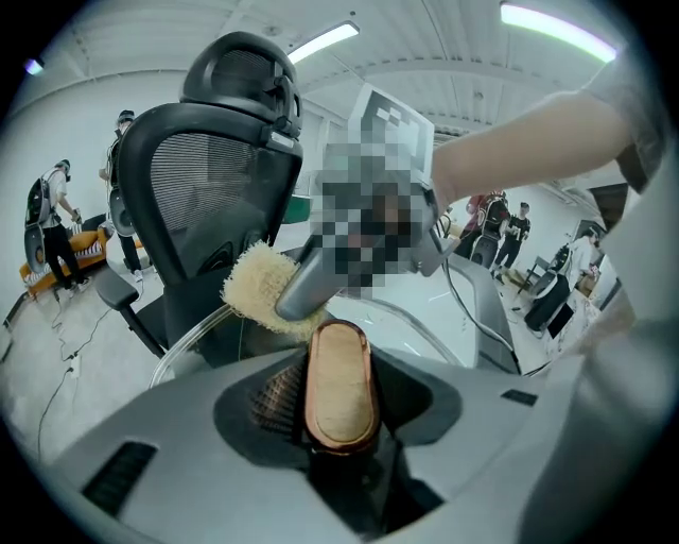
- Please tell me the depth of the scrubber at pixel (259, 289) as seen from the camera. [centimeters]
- 11.5 centimeters.
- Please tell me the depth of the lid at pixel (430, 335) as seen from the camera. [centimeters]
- 18.5 centimeters.
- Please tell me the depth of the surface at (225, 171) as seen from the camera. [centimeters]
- 22.4 centimeters.
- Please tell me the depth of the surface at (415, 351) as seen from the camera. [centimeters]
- 16.6 centimeters.
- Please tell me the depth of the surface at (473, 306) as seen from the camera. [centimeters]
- 27.8 centimeters.
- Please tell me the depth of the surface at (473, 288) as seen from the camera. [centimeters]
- 35.0 centimeters.
